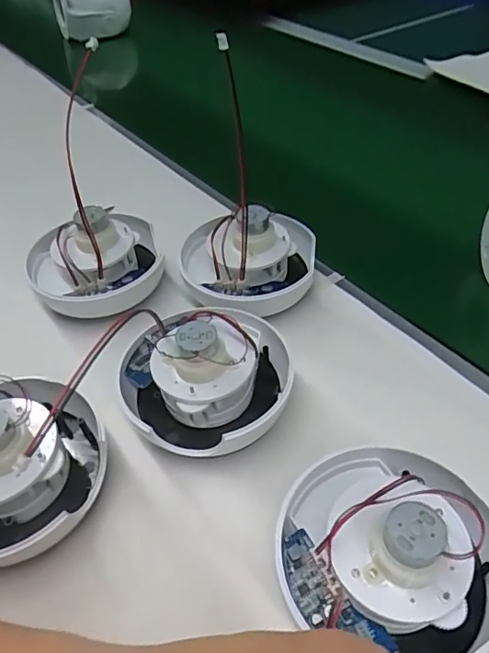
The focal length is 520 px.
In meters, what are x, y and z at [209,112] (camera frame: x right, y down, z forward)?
(-0.082, -0.495, 1.195)

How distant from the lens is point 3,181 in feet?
3.350

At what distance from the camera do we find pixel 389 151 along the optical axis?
0.916m

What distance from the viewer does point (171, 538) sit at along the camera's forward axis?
291mm

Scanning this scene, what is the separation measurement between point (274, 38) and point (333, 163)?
273mm

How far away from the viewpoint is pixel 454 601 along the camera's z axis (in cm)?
21.6

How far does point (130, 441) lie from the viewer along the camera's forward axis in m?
0.348

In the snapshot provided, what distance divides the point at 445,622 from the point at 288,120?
0.845m

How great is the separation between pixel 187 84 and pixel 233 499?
984 millimetres

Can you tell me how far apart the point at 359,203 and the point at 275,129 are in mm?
222

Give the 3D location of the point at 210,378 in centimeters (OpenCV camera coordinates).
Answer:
(-2.0, 3.0, 30.0)

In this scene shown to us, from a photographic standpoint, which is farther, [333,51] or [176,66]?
[176,66]

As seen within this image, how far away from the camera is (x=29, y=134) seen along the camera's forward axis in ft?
2.665

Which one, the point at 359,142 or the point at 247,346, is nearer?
the point at 247,346

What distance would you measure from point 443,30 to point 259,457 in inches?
36.33

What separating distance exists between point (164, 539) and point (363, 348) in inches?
7.66

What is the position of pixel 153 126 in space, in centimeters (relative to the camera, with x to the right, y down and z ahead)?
(-22.0, -48.1, 124.0)

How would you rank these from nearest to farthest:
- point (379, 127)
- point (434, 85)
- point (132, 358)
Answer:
point (132, 358)
point (434, 85)
point (379, 127)

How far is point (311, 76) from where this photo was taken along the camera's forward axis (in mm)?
819

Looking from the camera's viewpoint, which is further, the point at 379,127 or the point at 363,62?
the point at 379,127

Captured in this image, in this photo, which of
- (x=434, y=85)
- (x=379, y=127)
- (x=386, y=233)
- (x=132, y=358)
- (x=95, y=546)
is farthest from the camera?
(x=386, y=233)

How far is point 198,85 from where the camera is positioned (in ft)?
3.591

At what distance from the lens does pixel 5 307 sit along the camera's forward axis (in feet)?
4.654
